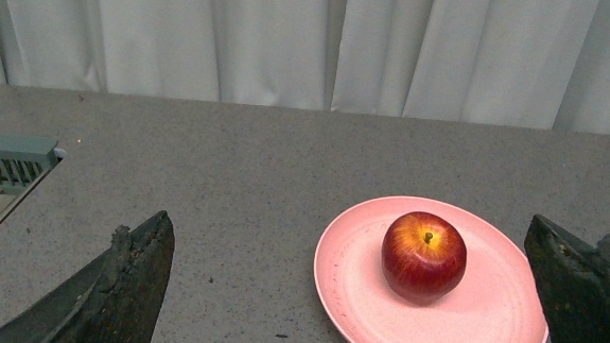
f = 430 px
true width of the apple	7.6 cm
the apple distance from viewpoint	38.1 cm
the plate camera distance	38.8 cm
